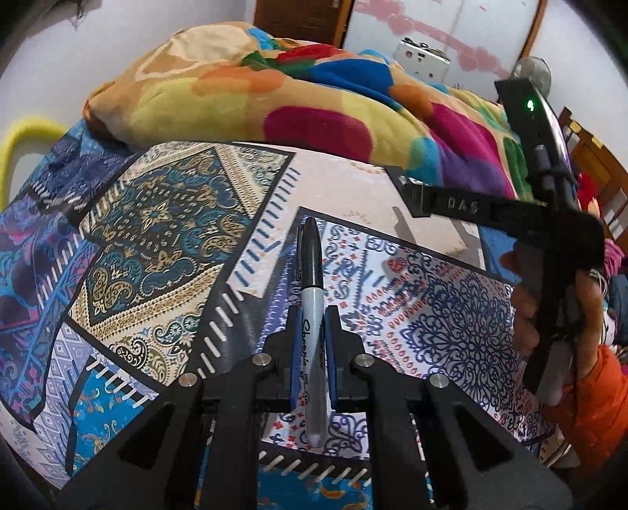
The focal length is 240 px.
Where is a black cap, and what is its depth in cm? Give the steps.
Location: (308, 239)
Edge pixels: (297, 253), (321, 252)
Size in the image = √((321 − 297)² + (253 − 252)²) = 24 px
Physical size ≈ 1.5 cm
Distance = focal length × physical size ÷ size in the image = 240 × 1.5 ÷ 24 = 15.0 cm
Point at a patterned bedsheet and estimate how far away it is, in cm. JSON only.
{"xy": [151, 268], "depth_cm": 14.7}
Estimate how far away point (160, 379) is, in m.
0.107
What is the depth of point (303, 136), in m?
0.272
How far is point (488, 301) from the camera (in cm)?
17.6
